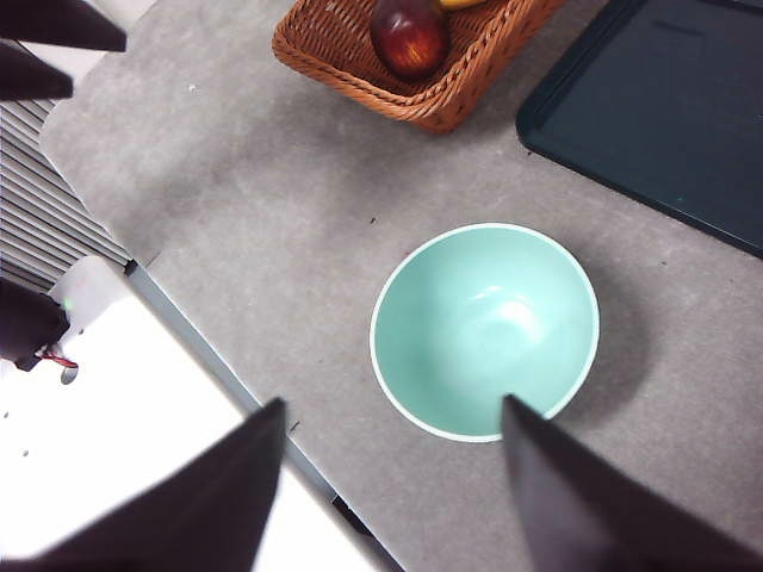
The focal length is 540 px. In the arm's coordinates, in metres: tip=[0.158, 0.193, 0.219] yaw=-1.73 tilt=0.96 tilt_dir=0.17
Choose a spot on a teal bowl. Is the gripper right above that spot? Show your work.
Teal bowl: pixel (485, 315)
Where the gripper would land: (547, 514)
Gap right in the image ≈ -0.021 m
Gap up in the image ≈ 0.113 m
Image right, in the arm's axes = (cos(yaw), sin(yaw)) = (cos(-1.73), sin(-1.73)) = (-0.159, -0.987)
Image up, in the arm's axes = (-sin(yaw), cos(yaw)) = (0.987, -0.159)
Move = gap right × image right + gap up × image up = -0.021 × (-0.159, -0.987) + 0.113 × (0.987, -0.159) = (0.115, 0.003) m
New position = tip + move = (0.158, 0.193) + (0.115, 0.003) = (0.273, 0.196) m
Length of the move = √(0.115² + 0.003²) = 0.115 m
Lined up (within 0.02 m)? 0.115 ≥ 0.02, so no
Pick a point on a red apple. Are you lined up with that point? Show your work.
Red apple: pixel (409, 29)
Where the gripper would land: (547, 514)
Gap right in the image ≈ -0.042 m
Gap up in the image ≈ 0.312 m
Image right, in the arm's axes = (cos(yaw), sin(yaw)) = (cos(-1.73), sin(-1.73)) = (-0.159, -0.987)
Image up, in the arm's axes = (-sin(yaw), cos(yaw)) = (0.987, -0.159)
Move = gap right × image right + gap up × image up = -0.042 × (-0.159, -0.987) + 0.312 × (0.987, -0.159) = (0.315, -0.008) m
New position = tip + move = (0.158, 0.193) + (0.315, -0.008) = (0.473, 0.185) m
Length of the move = √(0.315² + (-0.008)²) = 0.315 m
Lined up (within 0.02 m)? 0.315 ≥ 0.02, so no
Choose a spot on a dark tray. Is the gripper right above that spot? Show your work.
Dark tray: pixel (647, 107)
Where the gripper would land: (547, 514)
Gap right in the image ≈ 0.097 m
Gap up in the image ≈ 0.239 m
Image right, in the arm's axes = (cos(yaw), sin(yaw)) = (cos(-1.73), sin(-1.73)) = (-0.159, -0.987)
Image up, in the arm's axes = (-sin(yaw), cos(yaw)) = (0.987, -0.159)
Move = gap right × image right + gap up × image up = 0.097 × (-0.159, -0.987) + 0.239 × (0.987, -0.159) = (0.220, -0.134) m
New position = tip + move = (0.158, 0.193) + (0.220, -0.134) = (0.378, 0.059) m
Length of the move = √(0.220² + (-0.134)²) = 0.258 m
Lined up (within 0.02 m)? 0.258 ≥ 0.02, so no
